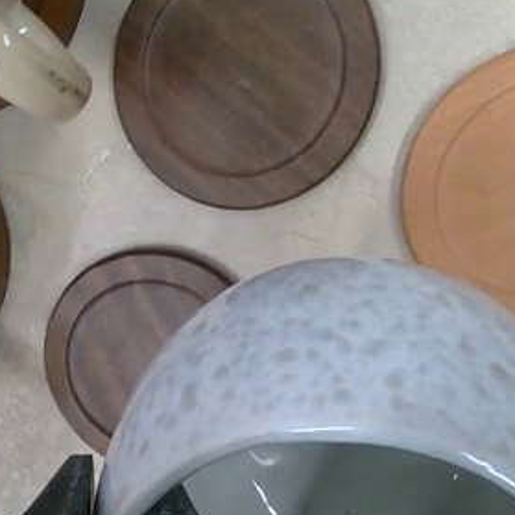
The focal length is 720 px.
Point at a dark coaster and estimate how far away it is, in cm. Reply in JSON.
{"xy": [248, 52], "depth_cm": 23.8}
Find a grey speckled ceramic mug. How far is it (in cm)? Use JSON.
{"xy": [362, 416], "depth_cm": 9.4}
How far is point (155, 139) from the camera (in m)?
0.252
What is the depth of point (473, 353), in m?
0.106
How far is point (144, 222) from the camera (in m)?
0.268
